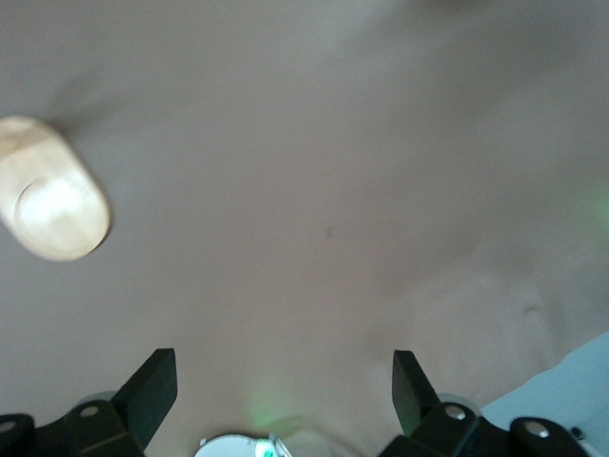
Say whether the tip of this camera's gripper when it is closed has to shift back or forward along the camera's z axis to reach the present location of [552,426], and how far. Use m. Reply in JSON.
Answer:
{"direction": "back", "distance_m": 0.068}

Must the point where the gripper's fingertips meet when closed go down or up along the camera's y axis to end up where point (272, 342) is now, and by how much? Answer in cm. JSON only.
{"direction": "down", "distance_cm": 13.9}

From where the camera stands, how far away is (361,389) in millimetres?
729

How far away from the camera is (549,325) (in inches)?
30.09

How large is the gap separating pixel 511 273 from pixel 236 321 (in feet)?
1.76

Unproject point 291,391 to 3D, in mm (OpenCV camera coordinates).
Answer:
(-30, 306, 706)

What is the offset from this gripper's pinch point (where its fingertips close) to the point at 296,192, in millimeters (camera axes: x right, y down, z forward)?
(-8, -129, 453)

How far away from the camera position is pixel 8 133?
1.698ft

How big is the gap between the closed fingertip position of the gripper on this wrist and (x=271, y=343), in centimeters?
53.3

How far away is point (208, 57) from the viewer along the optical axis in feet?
1.80

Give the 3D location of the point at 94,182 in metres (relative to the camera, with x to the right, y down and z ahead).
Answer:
(-0.327, -0.077, 0.563)

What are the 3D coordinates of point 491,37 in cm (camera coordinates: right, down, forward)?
(30.6, -32.5, 60.8)

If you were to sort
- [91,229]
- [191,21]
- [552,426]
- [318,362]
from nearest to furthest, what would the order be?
[552,426] < [191,21] < [91,229] < [318,362]

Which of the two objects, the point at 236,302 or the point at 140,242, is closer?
the point at 140,242

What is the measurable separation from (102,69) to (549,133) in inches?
29.59

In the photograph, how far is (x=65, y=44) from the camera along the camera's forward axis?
0.52 metres

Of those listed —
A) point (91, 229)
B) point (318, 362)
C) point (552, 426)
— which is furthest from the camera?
point (318, 362)

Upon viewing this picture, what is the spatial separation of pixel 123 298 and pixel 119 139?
25.8 centimetres

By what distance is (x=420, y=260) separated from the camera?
0.68 m

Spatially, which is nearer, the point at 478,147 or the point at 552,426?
the point at 552,426

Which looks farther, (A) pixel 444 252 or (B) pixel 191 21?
(A) pixel 444 252

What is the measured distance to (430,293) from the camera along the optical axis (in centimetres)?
70.2

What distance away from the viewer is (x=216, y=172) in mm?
589

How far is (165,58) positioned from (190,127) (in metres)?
0.10

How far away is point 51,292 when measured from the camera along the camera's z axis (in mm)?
591

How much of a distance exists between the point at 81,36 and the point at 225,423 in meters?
0.69

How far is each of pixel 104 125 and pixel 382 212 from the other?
18.26 inches
